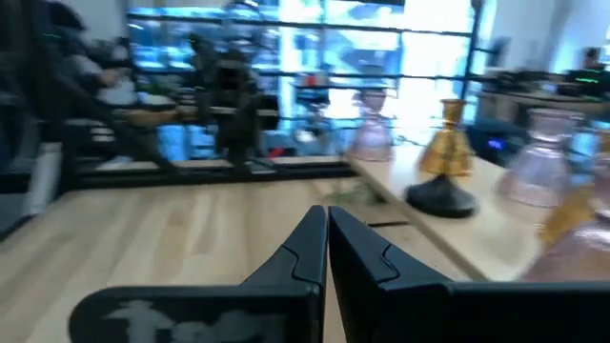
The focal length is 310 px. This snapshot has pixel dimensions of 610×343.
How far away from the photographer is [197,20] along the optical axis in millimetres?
3483

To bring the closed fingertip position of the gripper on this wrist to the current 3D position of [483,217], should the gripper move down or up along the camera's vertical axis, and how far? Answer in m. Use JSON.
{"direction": "down", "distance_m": 0.025}

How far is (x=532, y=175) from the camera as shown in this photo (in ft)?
1.031

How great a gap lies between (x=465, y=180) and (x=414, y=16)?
4.316m

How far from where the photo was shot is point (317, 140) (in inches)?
154.72

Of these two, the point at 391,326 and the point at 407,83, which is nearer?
the point at 391,326

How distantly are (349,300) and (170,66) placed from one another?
388.8cm

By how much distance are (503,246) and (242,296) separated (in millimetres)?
261

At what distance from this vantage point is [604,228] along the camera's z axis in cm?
15.4

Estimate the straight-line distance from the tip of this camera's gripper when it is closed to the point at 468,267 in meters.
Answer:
0.161

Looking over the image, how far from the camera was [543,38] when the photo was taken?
3.855 meters

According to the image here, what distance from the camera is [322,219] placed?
92 millimetres

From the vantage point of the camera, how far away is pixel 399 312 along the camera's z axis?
0.050 meters

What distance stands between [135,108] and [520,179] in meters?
1.839

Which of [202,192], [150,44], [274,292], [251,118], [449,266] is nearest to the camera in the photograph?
[274,292]

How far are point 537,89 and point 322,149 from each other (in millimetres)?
2410

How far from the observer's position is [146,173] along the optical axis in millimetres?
728

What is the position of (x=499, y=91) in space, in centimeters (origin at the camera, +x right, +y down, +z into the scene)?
(235.0, -92.3, 367.4)

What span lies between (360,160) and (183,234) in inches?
12.40

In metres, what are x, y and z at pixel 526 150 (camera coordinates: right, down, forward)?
(0.240, -0.021, 0.331)

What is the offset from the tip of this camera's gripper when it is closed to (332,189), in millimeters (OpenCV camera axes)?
(57, 28, 615)

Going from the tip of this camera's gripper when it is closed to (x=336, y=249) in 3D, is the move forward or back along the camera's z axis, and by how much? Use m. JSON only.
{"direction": "back", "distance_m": 0.020}

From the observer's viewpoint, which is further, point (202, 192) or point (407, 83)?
point (407, 83)

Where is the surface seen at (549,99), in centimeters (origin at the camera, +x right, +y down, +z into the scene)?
(250.4, -70.8, 311.9)

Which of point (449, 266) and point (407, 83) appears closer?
point (449, 266)

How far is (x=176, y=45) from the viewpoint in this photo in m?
3.429

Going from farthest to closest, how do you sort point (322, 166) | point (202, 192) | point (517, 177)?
1. point (322, 166)
2. point (202, 192)
3. point (517, 177)
